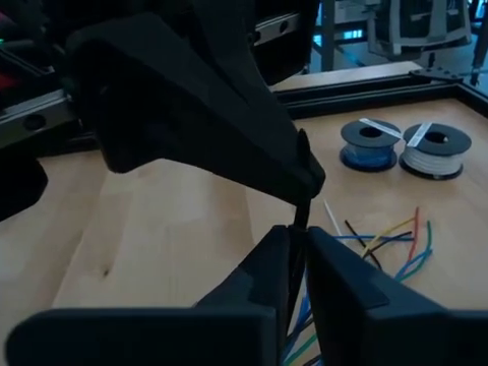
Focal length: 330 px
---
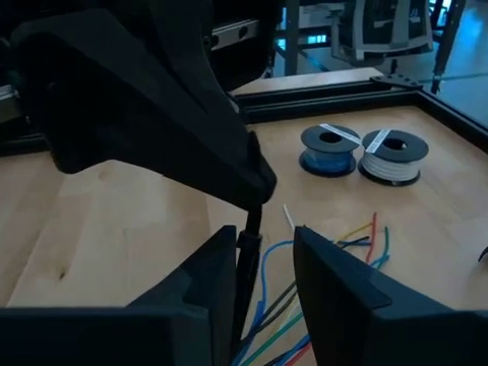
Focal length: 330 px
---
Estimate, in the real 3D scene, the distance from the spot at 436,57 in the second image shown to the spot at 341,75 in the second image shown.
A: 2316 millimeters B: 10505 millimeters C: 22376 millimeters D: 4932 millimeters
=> A
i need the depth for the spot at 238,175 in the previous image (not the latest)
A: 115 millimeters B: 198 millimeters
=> A
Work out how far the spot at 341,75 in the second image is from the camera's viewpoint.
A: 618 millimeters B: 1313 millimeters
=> A
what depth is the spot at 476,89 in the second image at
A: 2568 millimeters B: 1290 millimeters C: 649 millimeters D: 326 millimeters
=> A
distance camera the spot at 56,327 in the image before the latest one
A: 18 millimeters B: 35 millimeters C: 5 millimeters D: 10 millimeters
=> B
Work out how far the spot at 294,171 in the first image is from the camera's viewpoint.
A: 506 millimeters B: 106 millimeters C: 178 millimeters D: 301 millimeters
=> B
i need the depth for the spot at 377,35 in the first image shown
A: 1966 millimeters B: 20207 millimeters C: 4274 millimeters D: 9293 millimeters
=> A
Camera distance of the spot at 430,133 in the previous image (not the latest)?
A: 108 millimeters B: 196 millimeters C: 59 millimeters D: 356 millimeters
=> D
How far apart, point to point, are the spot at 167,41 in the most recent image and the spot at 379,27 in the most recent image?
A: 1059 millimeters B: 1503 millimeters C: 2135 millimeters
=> C
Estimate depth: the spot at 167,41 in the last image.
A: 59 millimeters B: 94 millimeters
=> B
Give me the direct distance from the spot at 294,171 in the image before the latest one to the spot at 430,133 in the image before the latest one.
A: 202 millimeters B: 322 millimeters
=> B
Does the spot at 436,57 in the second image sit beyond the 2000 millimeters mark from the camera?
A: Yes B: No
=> A
